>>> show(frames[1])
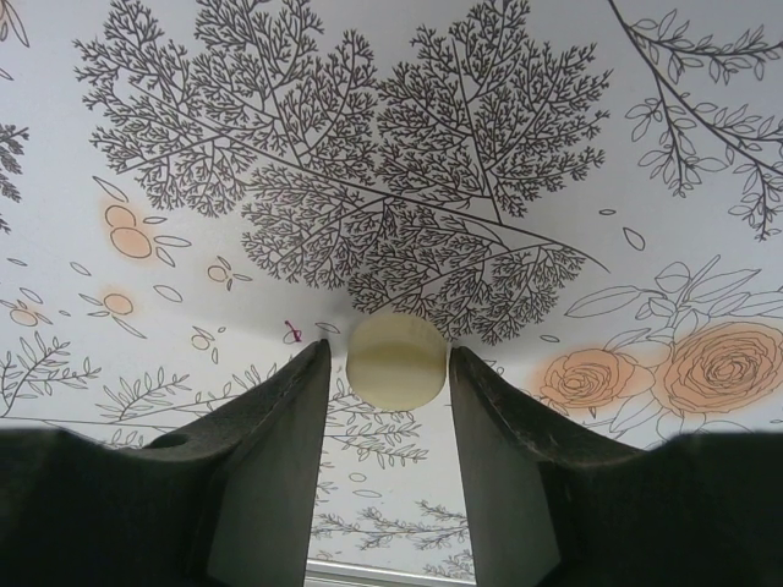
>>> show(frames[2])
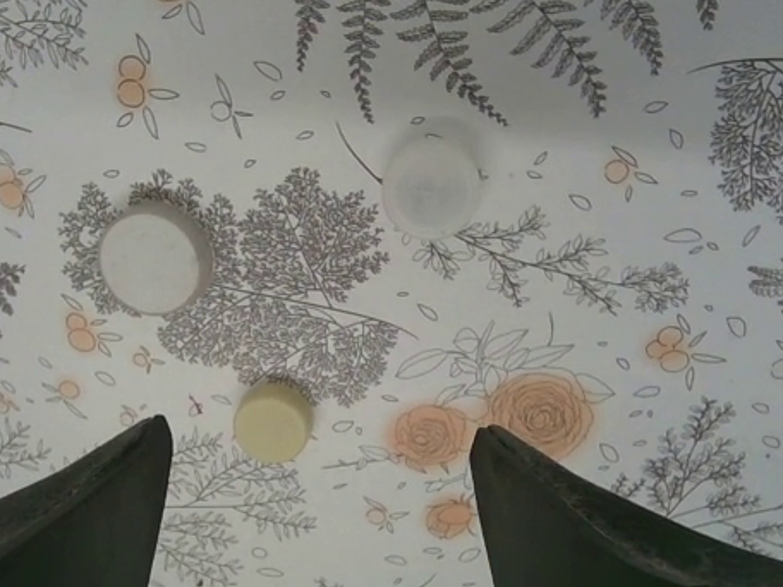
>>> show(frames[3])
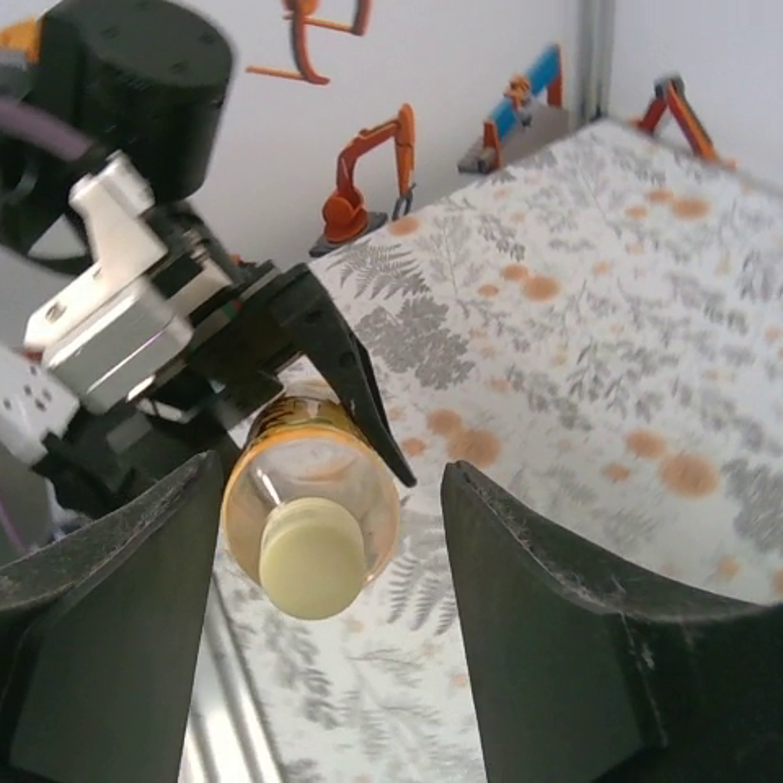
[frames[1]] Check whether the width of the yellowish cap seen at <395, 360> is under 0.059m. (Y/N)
Y

